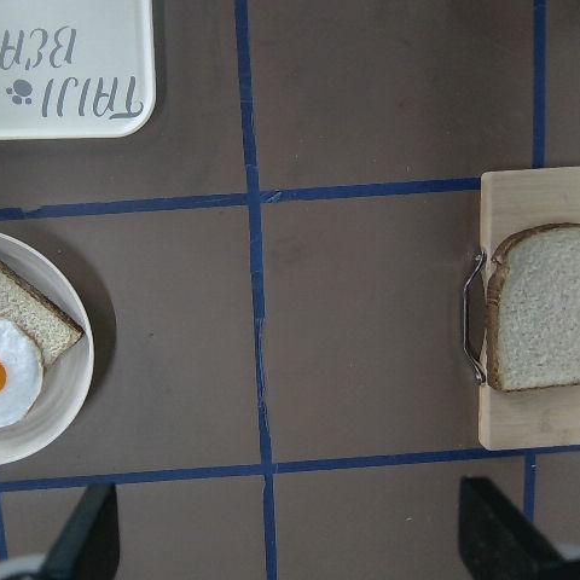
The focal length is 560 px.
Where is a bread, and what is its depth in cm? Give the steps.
Pixel: (552, 286)
Opposite edges: (549, 225), (556, 384)
Apparent size = sqrt((556 - 549)**2 + (384 - 225)**2) = 159 px
Physical size ~ 13.2 cm
Depth = focal length * physical size / apparent size = 560 * 13.2 / 159 = 46.5 cm
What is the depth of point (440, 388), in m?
0.489
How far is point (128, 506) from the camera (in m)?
0.500
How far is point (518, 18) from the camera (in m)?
0.443
